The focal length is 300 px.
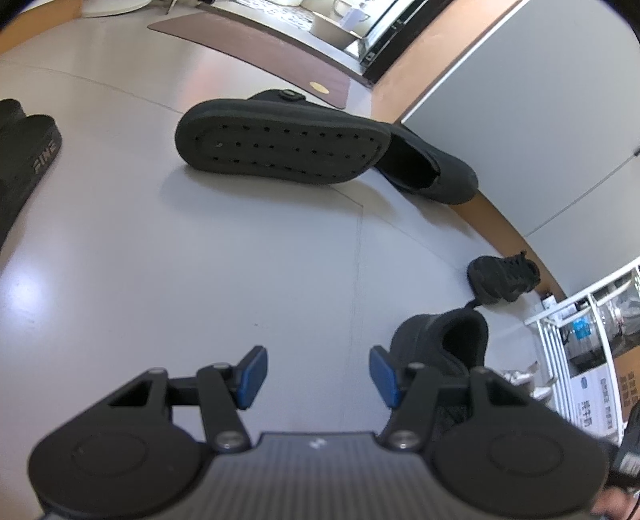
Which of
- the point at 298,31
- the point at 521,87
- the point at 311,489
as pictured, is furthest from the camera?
the point at 298,31

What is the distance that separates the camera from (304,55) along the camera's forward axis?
738 mm

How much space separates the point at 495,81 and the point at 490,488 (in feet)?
2.046

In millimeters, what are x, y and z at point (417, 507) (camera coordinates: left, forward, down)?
(-18, 39, 40)

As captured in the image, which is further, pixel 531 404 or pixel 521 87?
pixel 521 87

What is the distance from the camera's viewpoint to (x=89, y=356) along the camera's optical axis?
178mm

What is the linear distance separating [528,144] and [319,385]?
25.02 inches

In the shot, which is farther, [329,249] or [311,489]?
[329,249]

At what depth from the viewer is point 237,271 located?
0.290 meters

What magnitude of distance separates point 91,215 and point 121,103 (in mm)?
215

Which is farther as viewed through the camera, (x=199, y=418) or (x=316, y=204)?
(x=316, y=204)

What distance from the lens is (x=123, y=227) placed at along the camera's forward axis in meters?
0.241

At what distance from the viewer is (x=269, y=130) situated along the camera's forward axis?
0.295 meters

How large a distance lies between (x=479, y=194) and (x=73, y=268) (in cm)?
76.2

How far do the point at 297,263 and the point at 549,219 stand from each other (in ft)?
2.361

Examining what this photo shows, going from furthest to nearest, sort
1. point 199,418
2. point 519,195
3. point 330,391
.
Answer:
1. point 519,195
2. point 330,391
3. point 199,418

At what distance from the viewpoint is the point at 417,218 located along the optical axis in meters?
0.543

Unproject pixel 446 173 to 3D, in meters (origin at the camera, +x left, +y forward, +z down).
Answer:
(-0.243, 0.493, -0.203)

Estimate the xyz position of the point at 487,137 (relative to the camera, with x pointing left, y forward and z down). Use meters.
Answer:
(-0.354, 0.491, -0.301)

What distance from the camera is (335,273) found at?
0.360 meters

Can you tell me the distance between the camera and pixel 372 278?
0.391 meters

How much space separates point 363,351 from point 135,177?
32.7 cm

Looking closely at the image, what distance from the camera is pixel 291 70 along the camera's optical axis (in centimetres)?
61.1
